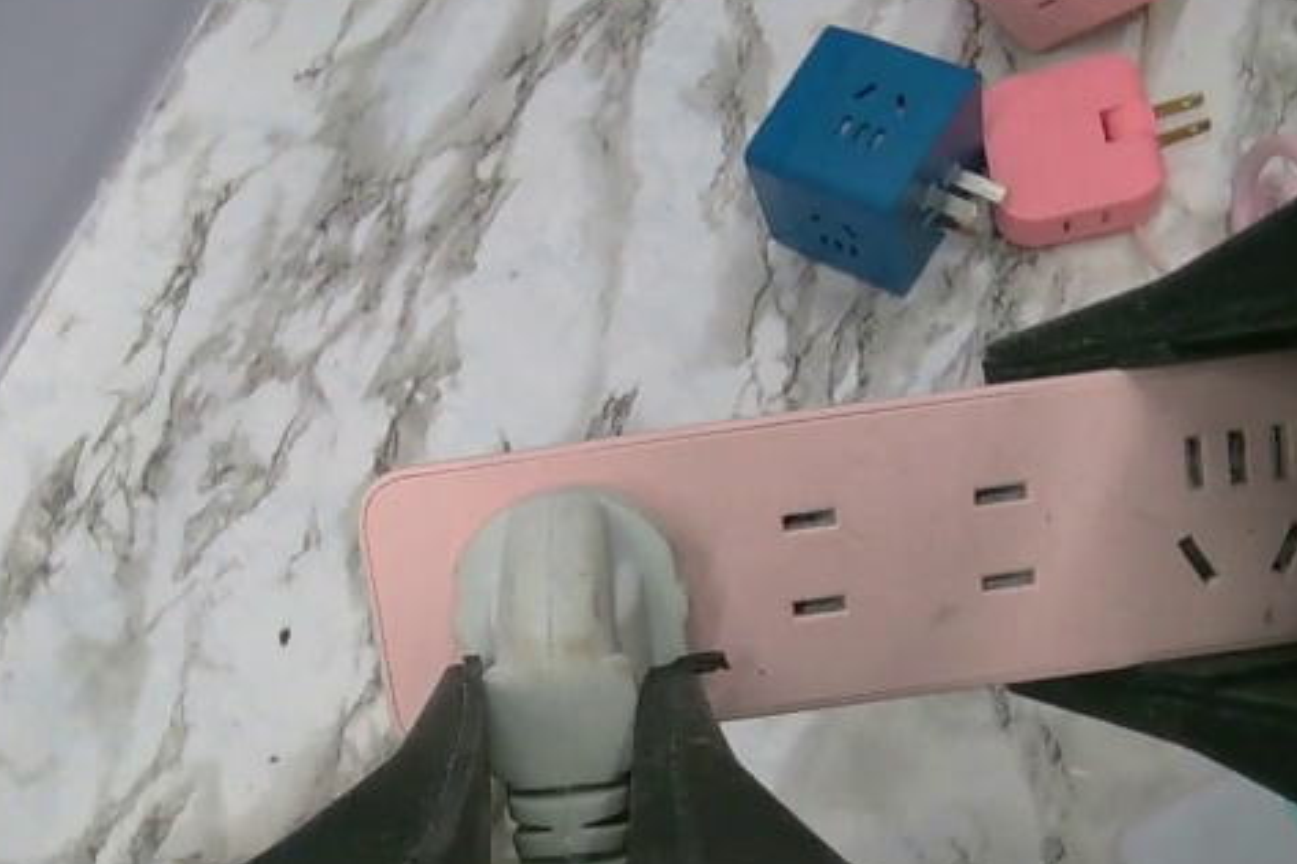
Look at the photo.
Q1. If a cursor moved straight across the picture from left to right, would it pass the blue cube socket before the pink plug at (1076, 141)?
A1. Yes.

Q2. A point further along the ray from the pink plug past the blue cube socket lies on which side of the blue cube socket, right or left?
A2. Left.

